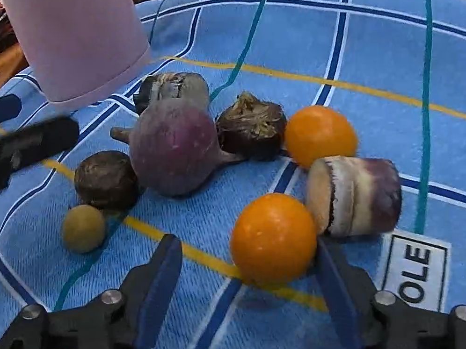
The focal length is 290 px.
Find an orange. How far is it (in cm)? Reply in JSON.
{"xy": [274, 236], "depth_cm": 10.2}
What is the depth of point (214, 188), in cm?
16.0
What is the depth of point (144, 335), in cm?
6.6
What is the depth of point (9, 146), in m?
0.09
